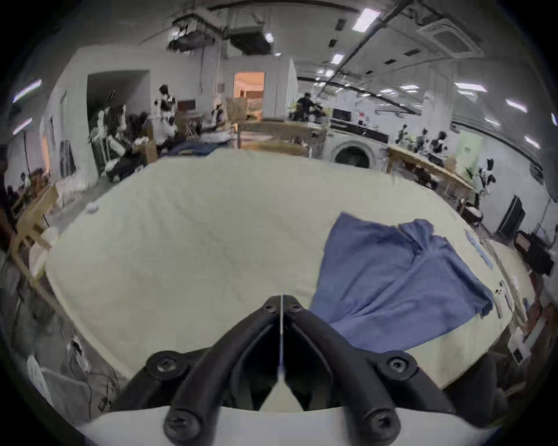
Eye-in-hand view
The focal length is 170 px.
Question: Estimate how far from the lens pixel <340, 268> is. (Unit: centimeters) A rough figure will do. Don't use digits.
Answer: thirty centimetres

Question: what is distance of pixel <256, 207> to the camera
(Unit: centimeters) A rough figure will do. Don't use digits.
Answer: forty-four centimetres

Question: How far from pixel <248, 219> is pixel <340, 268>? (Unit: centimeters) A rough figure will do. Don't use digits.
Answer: twenty-four centimetres

